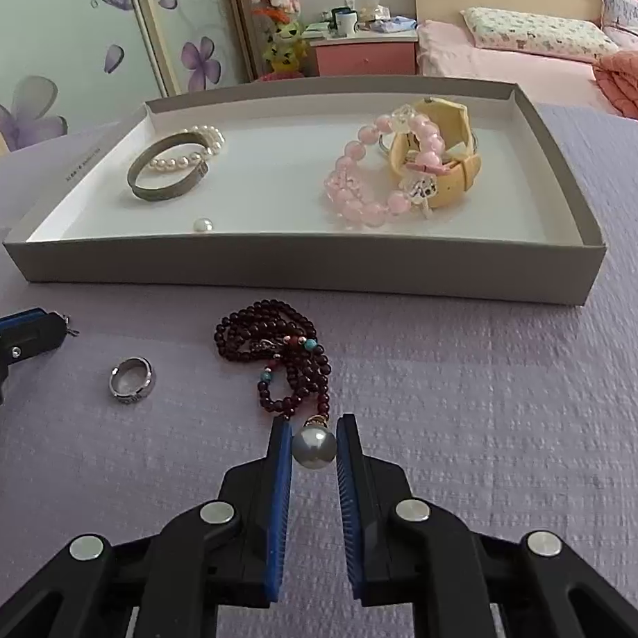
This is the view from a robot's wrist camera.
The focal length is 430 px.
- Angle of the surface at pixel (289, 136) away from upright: 88°
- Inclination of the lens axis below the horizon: 49°
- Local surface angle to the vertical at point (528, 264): 2°
